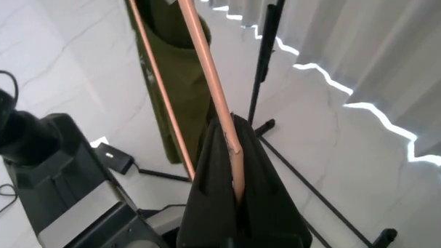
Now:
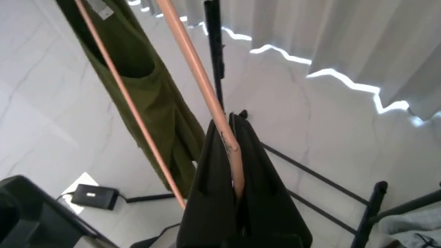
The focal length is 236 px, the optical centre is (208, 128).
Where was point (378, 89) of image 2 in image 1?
[416, 137]
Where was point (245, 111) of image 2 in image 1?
[273, 120]
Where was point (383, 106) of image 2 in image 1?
[416, 155]
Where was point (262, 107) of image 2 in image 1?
[291, 122]
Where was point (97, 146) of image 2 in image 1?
[126, 114]
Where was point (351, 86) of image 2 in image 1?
[387, 126]
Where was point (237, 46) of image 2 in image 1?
[283, 56]
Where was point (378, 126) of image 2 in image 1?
[404, 173]
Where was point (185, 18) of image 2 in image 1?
[240, 17]
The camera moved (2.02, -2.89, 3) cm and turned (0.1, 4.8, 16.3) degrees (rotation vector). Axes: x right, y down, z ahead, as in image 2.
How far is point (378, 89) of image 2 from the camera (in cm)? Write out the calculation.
In image 1: (416, 137)
Lens distortion: small
Corrected for the turn = (416, 137) rotated by (-0.1, -4.8, -16.3) degrees = (378, 85)
Shift in y = 85 − 89 = -4 px, too small to triangulate
Depth ≈ 125.4 cm
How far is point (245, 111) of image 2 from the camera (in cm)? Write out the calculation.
In image 1: (273, 120)
Lens distortion: small
Corrected for the turn = (273, 120) rotated by (-0.1, -4.8, -16.3) degrees = (248, 106)
Shift in y = 106 − 111 = -5 px, too small to triangulate
Depth ≈ 128.5 cm
